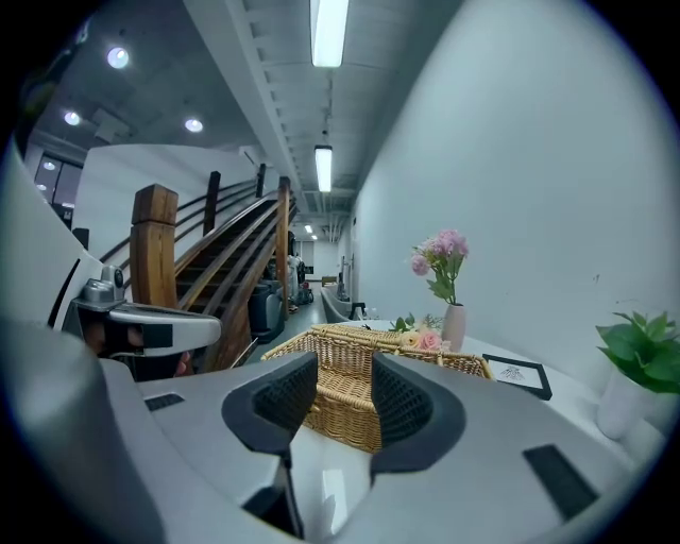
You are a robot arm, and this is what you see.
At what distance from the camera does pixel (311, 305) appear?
about 3.67 m
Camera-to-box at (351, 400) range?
about 0.14 m
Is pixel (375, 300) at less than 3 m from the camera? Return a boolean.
true
